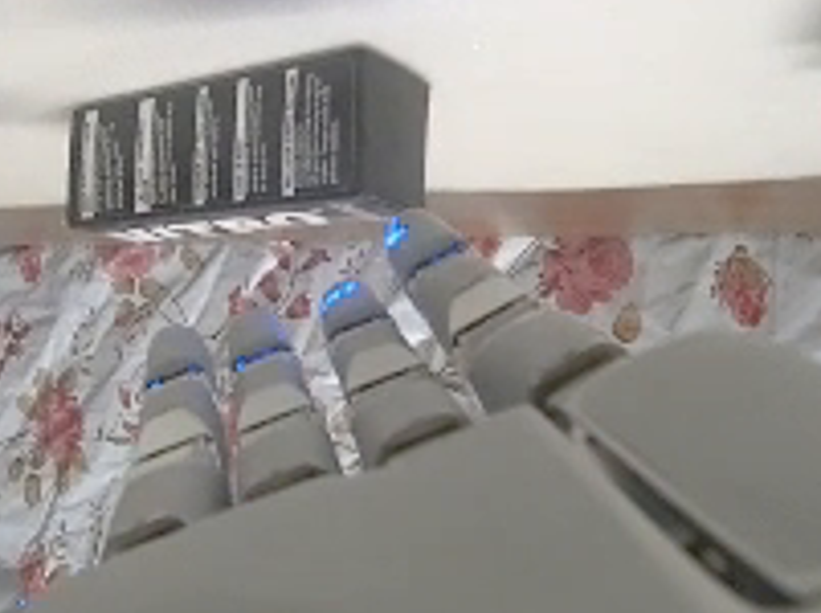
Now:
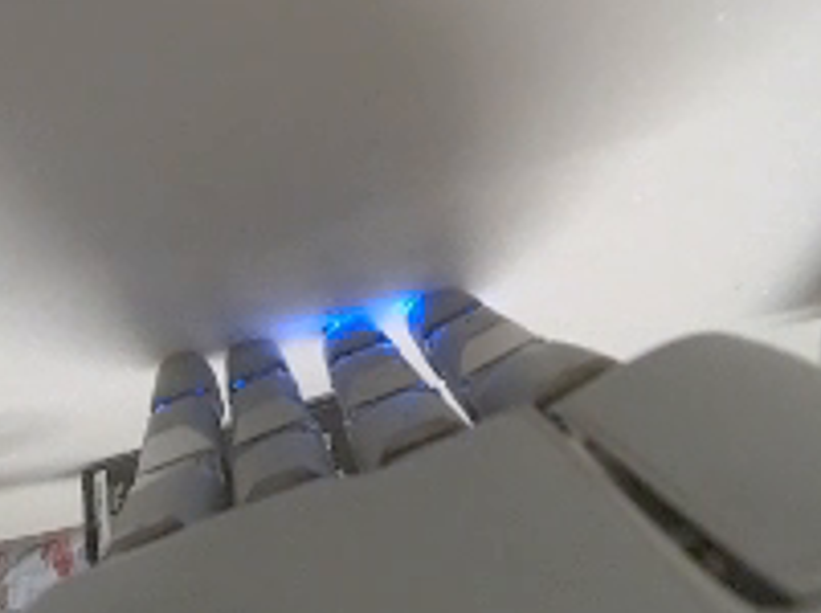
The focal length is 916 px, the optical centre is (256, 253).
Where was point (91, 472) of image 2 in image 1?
[82, 114]
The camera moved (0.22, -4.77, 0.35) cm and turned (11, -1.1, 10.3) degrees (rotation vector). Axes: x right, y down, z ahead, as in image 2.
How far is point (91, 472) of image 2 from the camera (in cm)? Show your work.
Match in image 1: (82, 114)
Lens distortion: small, but non-square pixels can throw off triangulation
Estimated depth ≈ 34.4 cm
